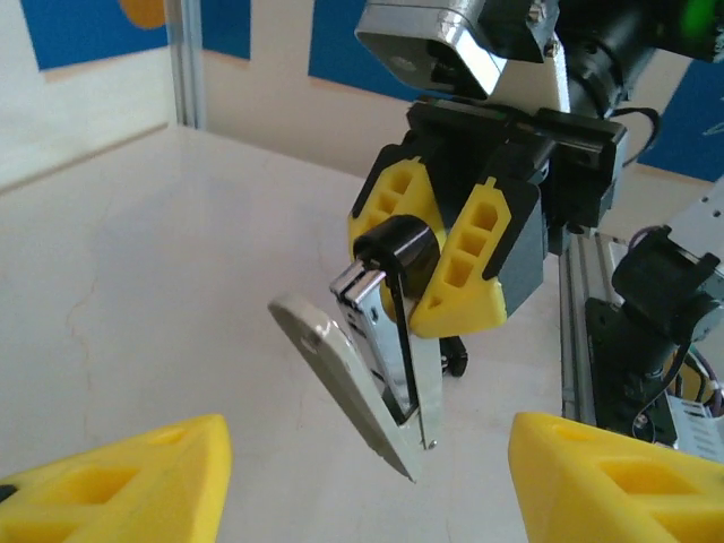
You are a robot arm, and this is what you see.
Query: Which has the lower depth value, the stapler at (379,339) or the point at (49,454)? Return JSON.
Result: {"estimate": "stapler at (379,339)"}
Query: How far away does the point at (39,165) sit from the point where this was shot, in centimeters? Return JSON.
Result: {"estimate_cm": 61.3}
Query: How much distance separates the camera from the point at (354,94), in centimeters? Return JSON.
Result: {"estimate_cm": 74.8}
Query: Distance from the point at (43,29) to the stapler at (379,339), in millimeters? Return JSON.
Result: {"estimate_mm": 662}
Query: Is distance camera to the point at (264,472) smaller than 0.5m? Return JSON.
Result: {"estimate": true}
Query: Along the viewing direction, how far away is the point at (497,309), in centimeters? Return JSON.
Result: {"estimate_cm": 17.0}
